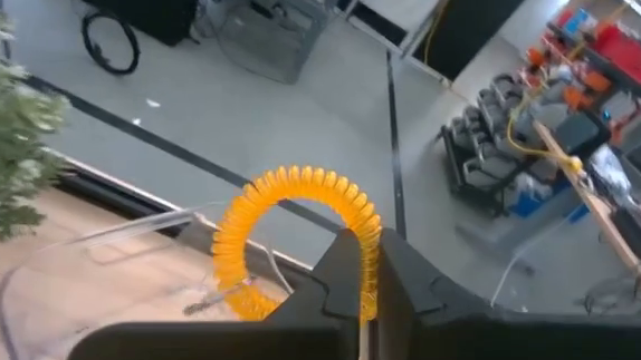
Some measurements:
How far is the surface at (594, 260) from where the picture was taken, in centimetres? 301.3 cm
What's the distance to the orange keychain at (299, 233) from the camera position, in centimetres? 166.5 cm
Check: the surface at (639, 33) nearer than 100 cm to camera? nope
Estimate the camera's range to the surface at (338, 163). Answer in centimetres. 220.6 cm
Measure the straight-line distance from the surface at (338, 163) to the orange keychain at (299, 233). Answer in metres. 0.676 m
